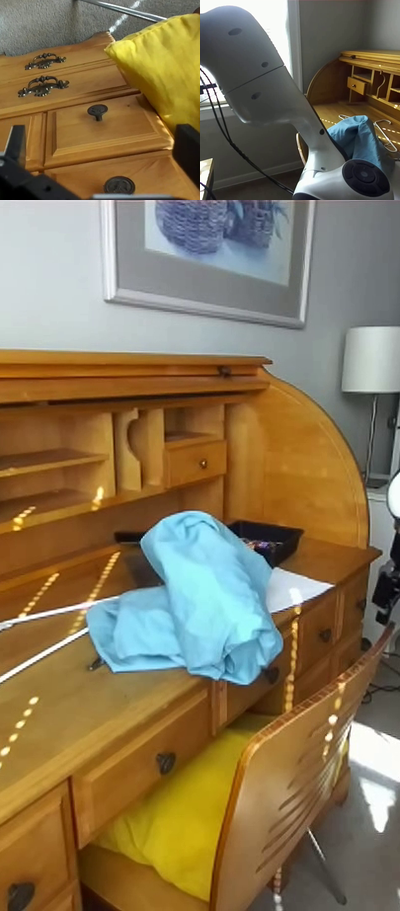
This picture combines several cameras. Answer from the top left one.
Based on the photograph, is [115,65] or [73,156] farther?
[115,65]

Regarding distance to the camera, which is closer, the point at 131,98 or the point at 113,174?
the point at 113,174

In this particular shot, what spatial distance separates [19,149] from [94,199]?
0.044m

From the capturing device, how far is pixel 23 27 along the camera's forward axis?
81.0 centimetres

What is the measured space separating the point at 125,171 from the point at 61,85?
27.2 centimetres

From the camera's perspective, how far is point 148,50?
41.2cm

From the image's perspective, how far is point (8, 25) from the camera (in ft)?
2.629

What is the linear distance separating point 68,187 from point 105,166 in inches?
2.16

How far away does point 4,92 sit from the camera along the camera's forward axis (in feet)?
1.910

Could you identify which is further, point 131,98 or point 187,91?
point 131,98

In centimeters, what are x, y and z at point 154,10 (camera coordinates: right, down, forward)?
(15.3, -25.9, 83.9)

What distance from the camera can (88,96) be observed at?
1.689 ft

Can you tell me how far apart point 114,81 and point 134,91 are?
54mm

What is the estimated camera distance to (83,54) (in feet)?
2.322

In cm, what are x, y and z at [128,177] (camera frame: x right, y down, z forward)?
(3.1, 8.9, 32.9)

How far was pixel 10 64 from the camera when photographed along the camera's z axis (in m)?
0.748

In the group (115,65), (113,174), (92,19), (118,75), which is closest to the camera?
(113,174)

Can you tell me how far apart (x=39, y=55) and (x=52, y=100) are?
25.3cm

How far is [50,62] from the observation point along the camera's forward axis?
68.5 cm

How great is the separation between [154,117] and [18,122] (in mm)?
223

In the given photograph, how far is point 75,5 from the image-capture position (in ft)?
2.635

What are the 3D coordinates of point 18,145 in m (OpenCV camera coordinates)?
(-0.038, 0.022, 0.127)

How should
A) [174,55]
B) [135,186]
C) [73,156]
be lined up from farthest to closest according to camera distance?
[174,55] → [73,156] → [135,186]
